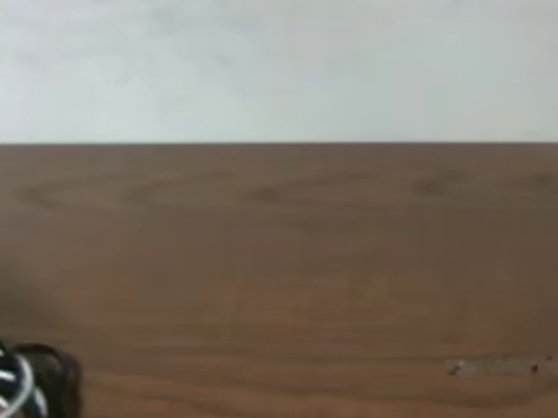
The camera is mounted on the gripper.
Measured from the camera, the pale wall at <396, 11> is 54.7 centimeters away.
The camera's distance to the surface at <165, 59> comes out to 61.0 centimeters.
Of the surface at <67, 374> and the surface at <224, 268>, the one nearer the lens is the surface at <67, 374>.
